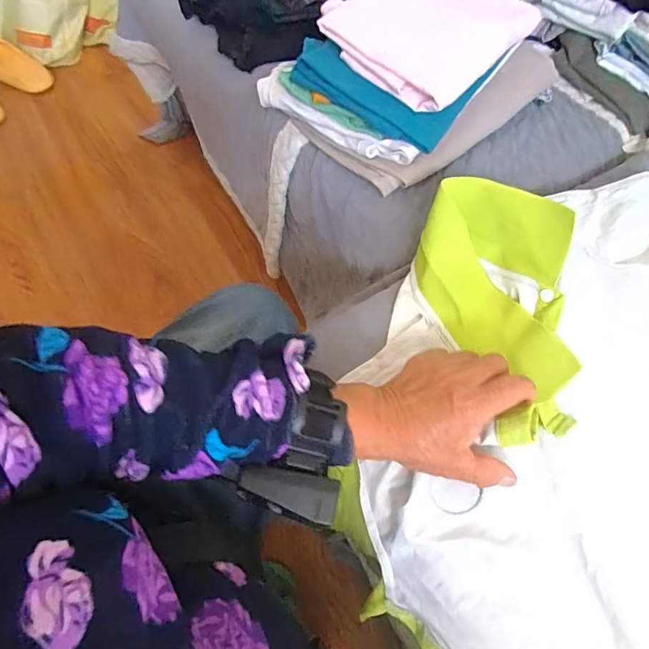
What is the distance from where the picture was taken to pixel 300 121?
63.4cm

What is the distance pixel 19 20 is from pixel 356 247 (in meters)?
1.550

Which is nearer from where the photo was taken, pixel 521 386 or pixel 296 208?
pixel 521 386

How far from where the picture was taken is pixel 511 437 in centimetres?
35.6

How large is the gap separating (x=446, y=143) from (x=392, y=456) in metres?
0.384

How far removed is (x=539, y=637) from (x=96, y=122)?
1.531m

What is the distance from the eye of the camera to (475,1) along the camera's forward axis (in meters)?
0.533

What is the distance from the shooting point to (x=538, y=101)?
2.077 feet

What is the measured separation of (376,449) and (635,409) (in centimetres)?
24.1

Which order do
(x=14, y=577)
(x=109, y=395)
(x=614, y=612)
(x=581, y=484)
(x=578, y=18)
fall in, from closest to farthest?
(x=14, y=577) → (x=109, y=395) → (x=614, y=612) → (x=581, y=484) → (x=578, y=18)

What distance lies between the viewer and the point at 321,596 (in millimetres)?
681

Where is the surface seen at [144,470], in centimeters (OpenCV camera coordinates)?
(-10.8, 8.9, 29.6)

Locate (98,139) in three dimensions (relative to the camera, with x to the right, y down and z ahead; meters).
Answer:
(-0.597, -0.494, 1.343)

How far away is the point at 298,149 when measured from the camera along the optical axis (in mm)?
656

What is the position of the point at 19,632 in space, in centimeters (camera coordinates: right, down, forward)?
(-11.3, 11.5, 18.4)

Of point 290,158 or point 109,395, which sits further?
point 290,158

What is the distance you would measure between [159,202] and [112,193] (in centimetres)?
13.4

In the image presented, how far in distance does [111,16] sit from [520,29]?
5.026 ft

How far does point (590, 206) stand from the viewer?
1.668ft

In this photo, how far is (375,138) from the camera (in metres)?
0.566

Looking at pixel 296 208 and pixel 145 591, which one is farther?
pixel 296 208

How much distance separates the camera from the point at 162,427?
0.910ft

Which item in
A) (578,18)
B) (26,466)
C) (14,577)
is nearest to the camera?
(14,577)
